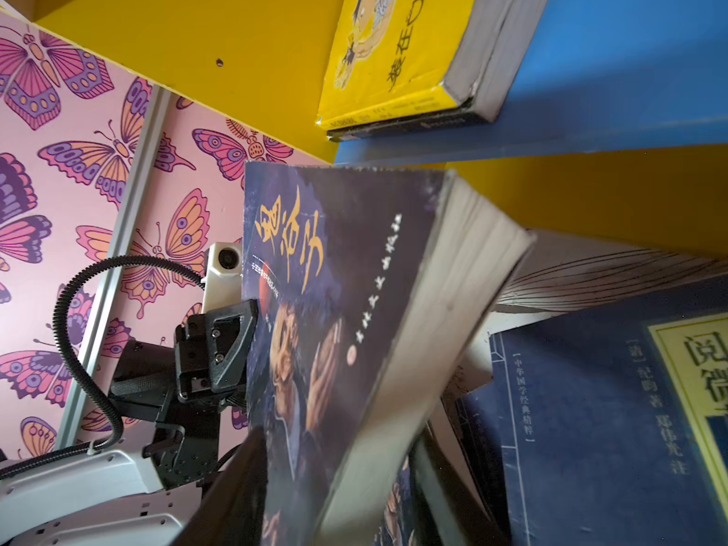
1. Give an estimate of the distance between pixel (27, 283) and pixel (445, 507). In millimetres, please. Number only.
783
2. How much farther into the scene does pixel (130, 352) lie than pixel (684, 87)? In millimetres, please. Number only.
211
3. Quick check: how far is pixel (130, 352) from pixel (439, 124)? In millimetres, please. Number only.
343
4. Range to pixel (27, 283)? In millimetres, please. Number only.
519
